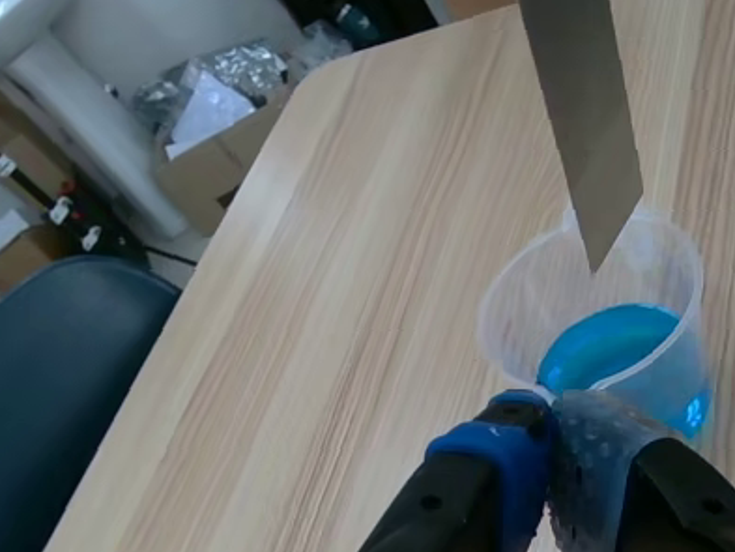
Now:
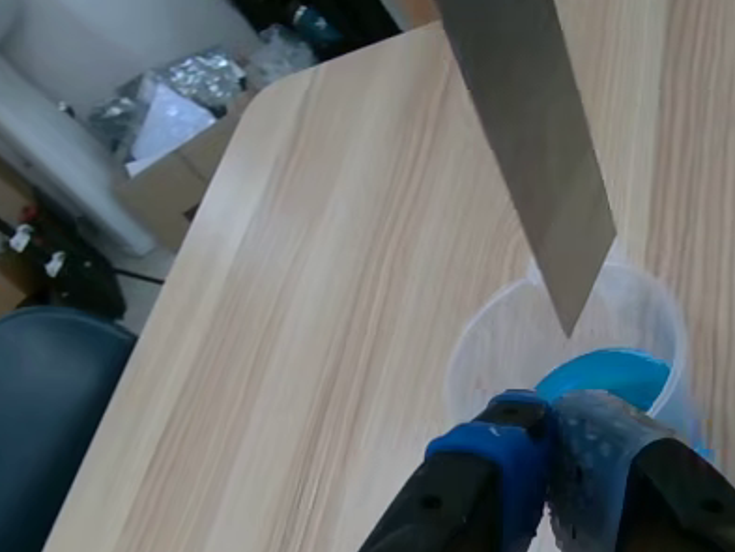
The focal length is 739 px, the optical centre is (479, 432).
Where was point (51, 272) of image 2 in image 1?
[86, 245]
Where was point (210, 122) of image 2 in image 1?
[249, 111]
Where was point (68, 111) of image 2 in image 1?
[113, 93]
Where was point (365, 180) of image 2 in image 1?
[408, 155]
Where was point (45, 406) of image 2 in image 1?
[91, 349]
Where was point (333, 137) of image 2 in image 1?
[379, 115]
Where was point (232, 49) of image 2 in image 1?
[277, 43]
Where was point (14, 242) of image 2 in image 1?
[53, 214]
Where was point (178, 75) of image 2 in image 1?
[222, 64]
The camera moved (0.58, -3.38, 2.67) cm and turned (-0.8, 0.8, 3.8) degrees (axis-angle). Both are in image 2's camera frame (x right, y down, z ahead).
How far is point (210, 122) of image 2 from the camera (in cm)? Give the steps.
Match in image 1: (249, 111)
Lens distortion: small
Without the rotation = (249, 111) rotated by (0.8, -0.8, -3.8) degrees = (215, 114)
Shift in y = 114 - 122 = -8 px, too small to triangulate
Estimated depth ≈ 198.6 cm
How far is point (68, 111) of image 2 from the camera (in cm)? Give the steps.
Match in image 1: (113, 93)
Lens distortion: small
Without the rotation = (113, 93) rotated by (0.8, -0.8, -3.8) degrees = (75, 104)
Shift in x = 75 - 68 = 7 px, too small to triangulate
Estimated depth ≈ 208.9 cm
